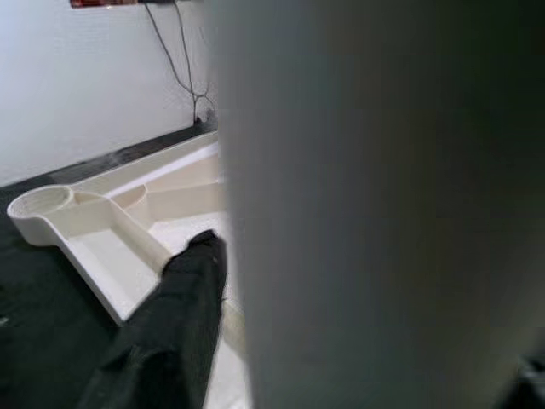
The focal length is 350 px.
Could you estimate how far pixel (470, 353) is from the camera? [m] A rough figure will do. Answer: 0.07 m
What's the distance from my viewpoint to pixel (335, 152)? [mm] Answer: 54 mm
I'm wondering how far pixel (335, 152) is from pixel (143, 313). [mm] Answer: 48 mm
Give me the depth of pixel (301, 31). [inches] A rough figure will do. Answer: 2 in
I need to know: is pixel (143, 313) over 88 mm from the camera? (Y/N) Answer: N
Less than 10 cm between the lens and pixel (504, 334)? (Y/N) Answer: Y
